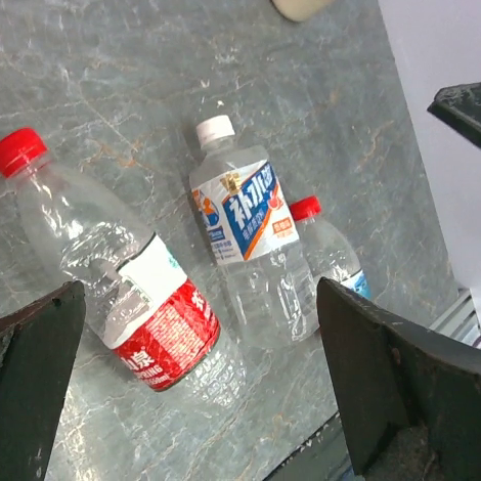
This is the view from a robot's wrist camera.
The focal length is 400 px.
**If paper is unrolled rightward across the image from beyond both, which of the red cap at pixel (22, 145) or the white-blue label at pixel (247, 219) vanishes under it first?**
The red cap

**Cropping steadily from the right border, which object starts losing pixels first: the red cap at pixel (22, 145) or the bottle at pixel (235, 188)?**
The bottle

**Relative to the white cap at pixel (215, 128), does the red cap at pixel (22, 145) belong to the background or the foreground of the shot?**
The foreground

